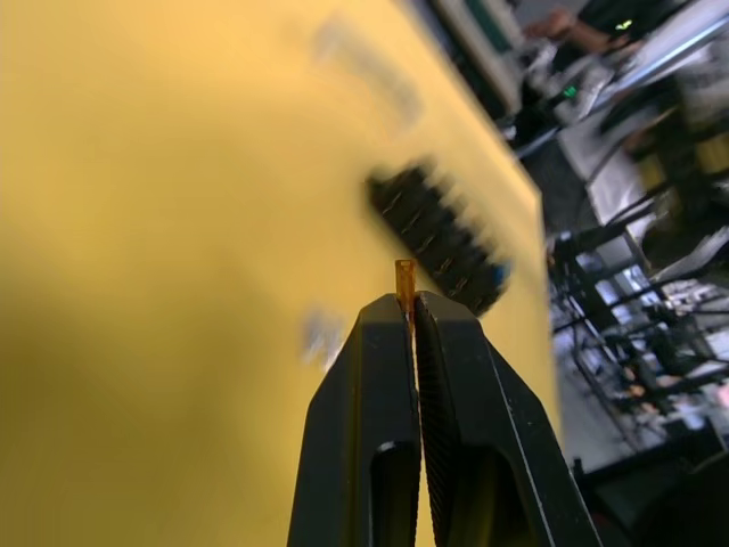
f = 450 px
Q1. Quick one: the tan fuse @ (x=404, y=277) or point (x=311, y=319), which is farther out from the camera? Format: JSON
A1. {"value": "point (x=311, y=319)"}

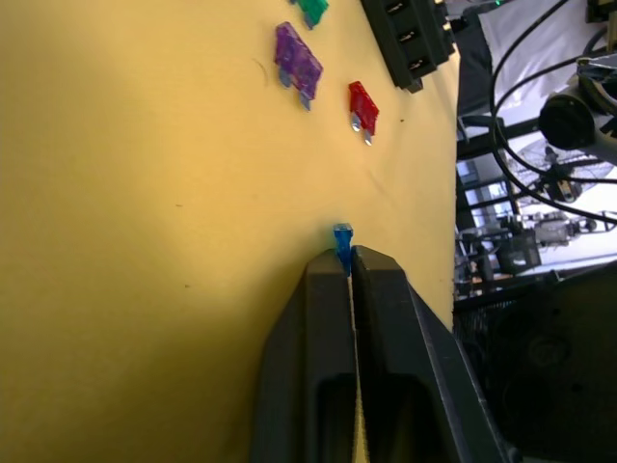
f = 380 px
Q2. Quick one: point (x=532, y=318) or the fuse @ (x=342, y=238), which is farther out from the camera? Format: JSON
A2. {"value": "point (x=532, y=318)"}

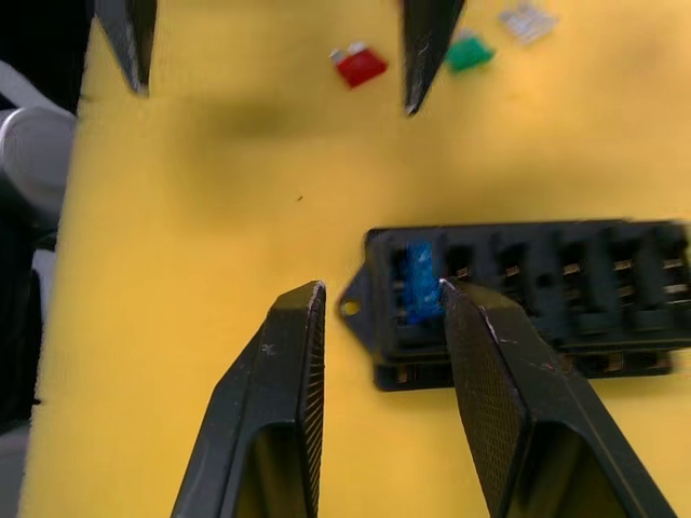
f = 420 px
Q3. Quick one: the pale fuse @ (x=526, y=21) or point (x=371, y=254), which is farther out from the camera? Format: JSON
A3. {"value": "pale fuse @ (x=526, y=21)"}

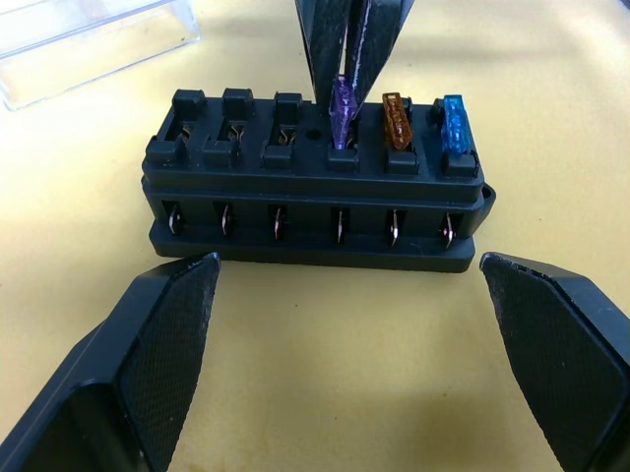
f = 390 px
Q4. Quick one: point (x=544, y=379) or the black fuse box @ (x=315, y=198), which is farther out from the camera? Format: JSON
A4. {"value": "black fuse box @ (x=315, y=198)"}

